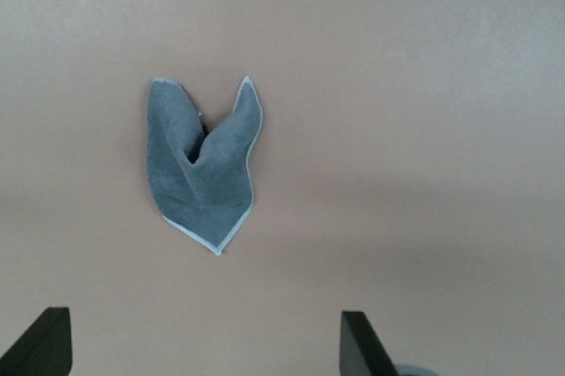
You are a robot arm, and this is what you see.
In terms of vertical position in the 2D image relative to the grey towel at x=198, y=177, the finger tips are further down.
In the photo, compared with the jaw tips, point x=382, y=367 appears lower.
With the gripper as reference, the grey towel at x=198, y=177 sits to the left.
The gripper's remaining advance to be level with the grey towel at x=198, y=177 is 311mm.
